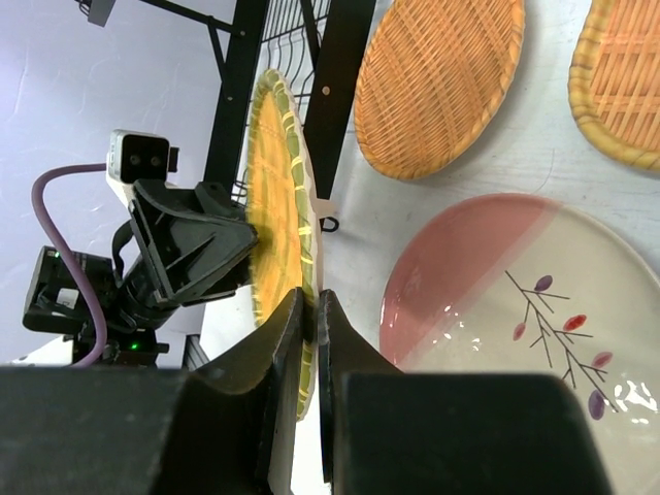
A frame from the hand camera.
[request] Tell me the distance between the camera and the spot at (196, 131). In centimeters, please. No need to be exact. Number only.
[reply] 75
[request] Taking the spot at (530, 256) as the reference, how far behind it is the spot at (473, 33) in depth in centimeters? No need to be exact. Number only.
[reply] 5
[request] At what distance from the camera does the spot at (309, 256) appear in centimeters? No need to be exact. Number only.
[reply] 14
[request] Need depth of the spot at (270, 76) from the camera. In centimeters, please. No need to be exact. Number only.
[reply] 20
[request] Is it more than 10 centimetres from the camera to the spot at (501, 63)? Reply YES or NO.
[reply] YES
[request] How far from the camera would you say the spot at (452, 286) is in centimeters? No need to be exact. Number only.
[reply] 29
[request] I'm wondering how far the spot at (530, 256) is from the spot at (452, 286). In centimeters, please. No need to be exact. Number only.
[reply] 6
